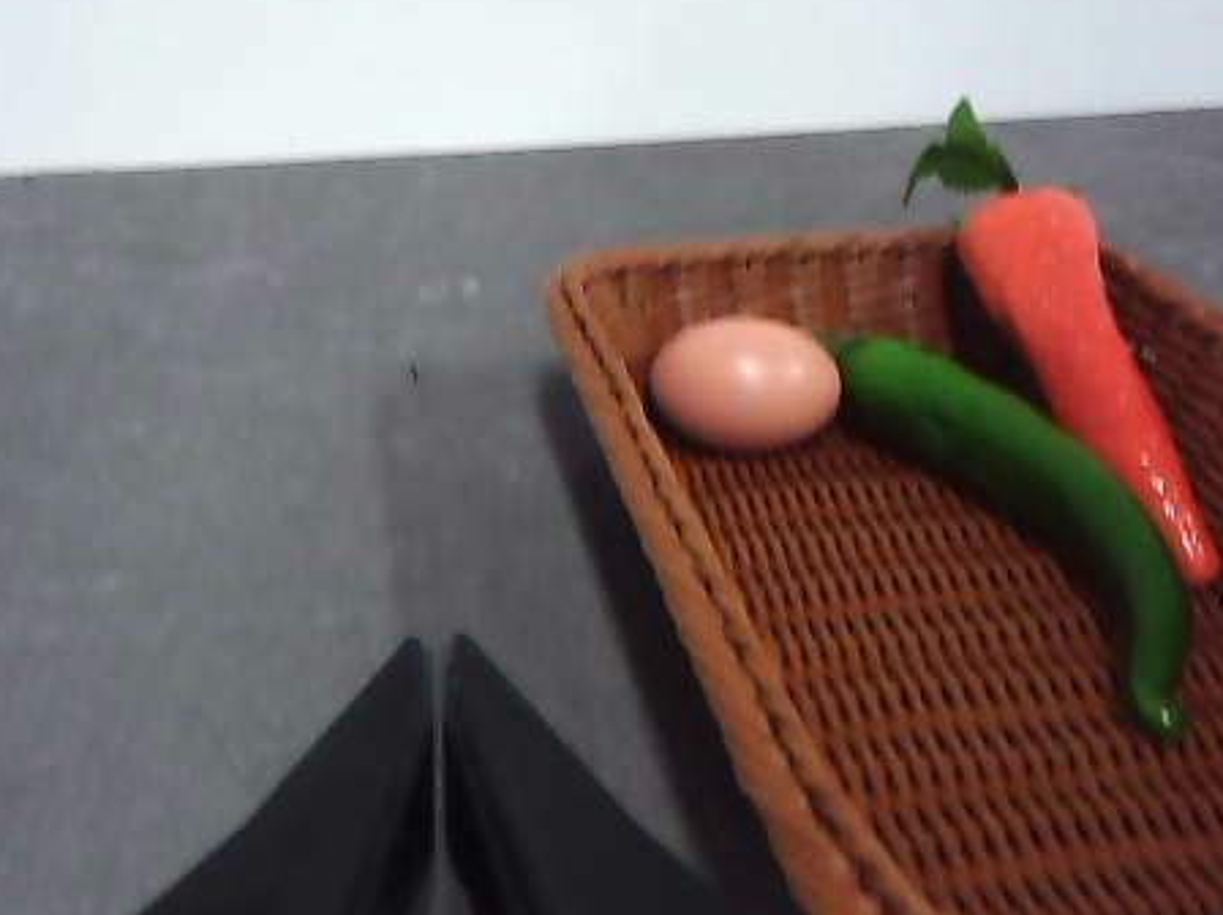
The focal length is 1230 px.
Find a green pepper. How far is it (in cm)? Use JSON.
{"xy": [1036, 483], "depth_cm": 35.0}
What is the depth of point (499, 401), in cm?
47.1
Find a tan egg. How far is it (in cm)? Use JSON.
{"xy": [747, 385], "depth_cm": 38.9}
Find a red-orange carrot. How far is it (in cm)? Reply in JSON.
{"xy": [1088, 360], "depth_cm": 37.2}
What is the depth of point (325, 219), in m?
0.656
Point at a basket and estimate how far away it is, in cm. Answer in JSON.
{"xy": [856, 649], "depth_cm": 32.3}
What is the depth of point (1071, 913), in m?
0.251
